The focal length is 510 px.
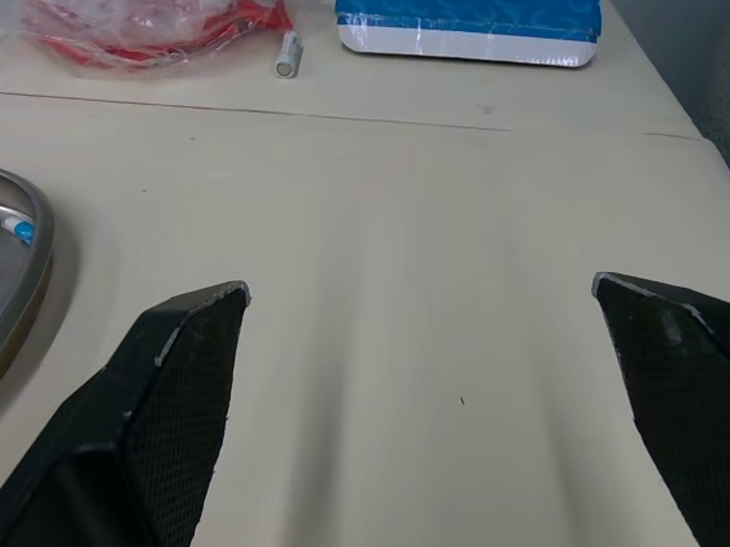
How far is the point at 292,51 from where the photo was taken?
13.82 inches

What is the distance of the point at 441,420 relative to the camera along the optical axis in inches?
7.07

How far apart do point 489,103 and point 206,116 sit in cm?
18.3

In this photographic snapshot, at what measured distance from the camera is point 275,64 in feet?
1.18

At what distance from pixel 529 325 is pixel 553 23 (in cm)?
25.9

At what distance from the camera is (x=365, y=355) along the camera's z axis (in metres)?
0.20

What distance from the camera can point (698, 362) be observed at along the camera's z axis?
0.231 ft

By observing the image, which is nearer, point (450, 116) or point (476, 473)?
point (476, 473)

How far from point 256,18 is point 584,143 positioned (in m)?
0.23

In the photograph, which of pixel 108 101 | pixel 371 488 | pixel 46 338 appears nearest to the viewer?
pixel 371 488

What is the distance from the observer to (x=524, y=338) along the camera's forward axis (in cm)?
20.5

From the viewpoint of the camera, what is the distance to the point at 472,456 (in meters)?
0.17

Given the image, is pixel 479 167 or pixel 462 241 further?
pixel 479 167

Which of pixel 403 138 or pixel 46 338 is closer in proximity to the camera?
pixel 46 338

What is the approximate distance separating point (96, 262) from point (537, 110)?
27.6 cm

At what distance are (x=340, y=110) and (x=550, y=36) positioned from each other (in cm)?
16.9

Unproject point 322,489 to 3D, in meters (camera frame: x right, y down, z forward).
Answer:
(-0.014, 0.069, 0.162)

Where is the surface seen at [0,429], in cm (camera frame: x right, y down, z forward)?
(-12.1, 5.2, 17.0)

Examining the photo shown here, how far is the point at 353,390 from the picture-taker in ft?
0.61

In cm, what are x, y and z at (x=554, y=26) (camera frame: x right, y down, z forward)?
(13.6, -17.8, 35.7)

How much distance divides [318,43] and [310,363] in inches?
11.14

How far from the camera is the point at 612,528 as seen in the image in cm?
15.6

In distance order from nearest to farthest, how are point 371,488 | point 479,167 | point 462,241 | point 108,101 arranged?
point 371,488, point 462,241, point 479,167, point 108,101
